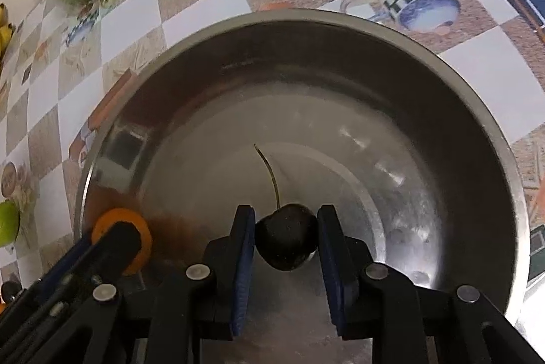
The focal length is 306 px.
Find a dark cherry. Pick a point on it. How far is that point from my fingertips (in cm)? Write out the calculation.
Where the fingertips would meet: at (284, 220), depth ≈ 12.9 cm
Dark cherry: at (285, 235), depth ≈ 11.5 cm
Ahead = object depth - fingertip depth = 11.5 - 12.9 = -1.4 cm
Right of the fingertips ≈ 0.0 cm
Down from the fingertips ≈ 0.2 cm
Straight-line distance = √(ahead² + right² + down²) = √((-1.4)² + 0.0² + 0.2²) = 1.4 cm
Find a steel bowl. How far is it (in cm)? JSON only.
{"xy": [473, 113], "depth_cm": 10.7}
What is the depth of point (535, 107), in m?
0.121
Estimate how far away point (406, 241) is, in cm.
12.7
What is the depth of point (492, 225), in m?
0.102
